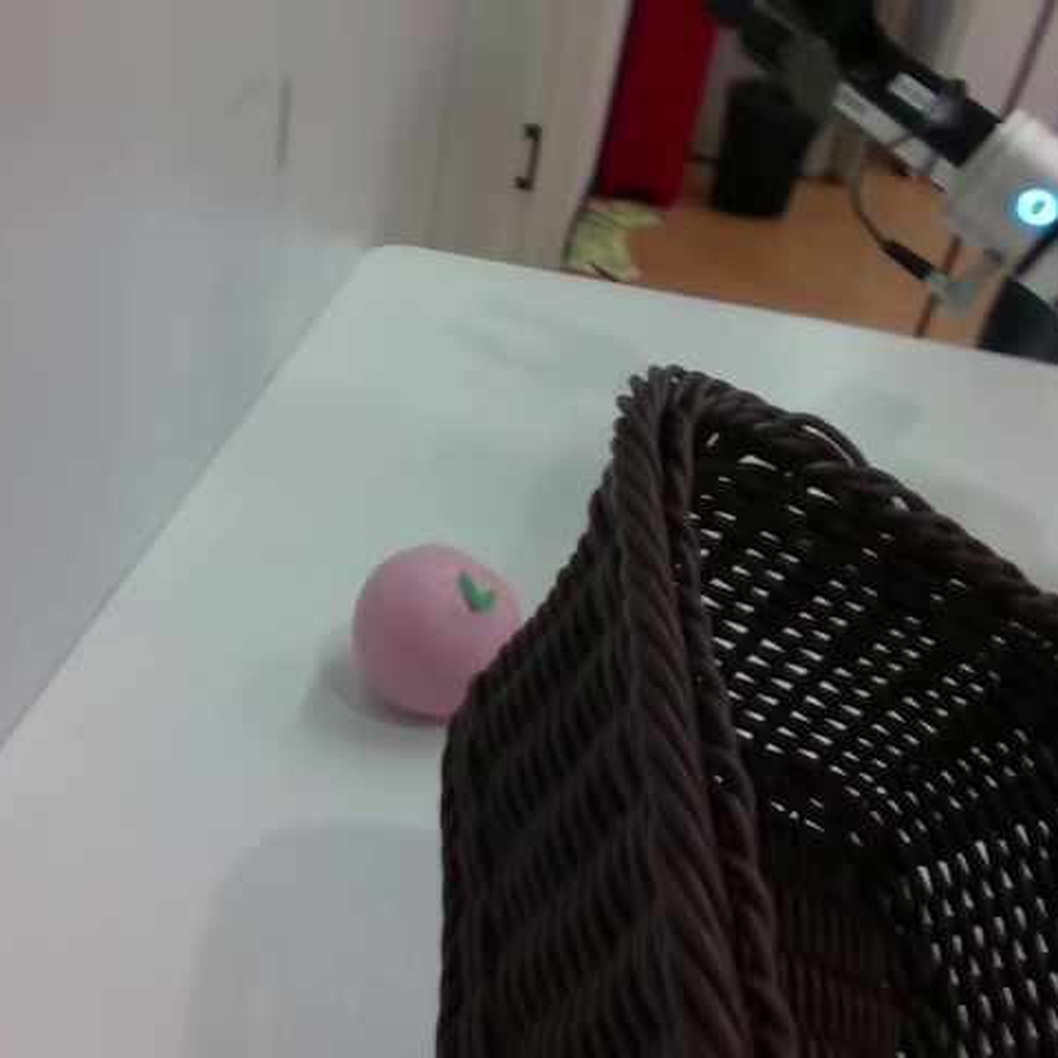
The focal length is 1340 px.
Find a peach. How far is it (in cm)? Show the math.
Location: (428, 631)
Edges: (375, 695), (475, 558)
Span in pixels = sqrt((475 - 375)^2 + (695 - 558)^2) = 170 px
True span: about 7.0 cm
Distance from the camera = focal length * true span / span in pixels = 1340 * 7.0 / 170 = 55.2 cm
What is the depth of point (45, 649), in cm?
54.2
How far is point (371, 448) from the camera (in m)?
0.74
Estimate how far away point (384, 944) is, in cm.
46.6
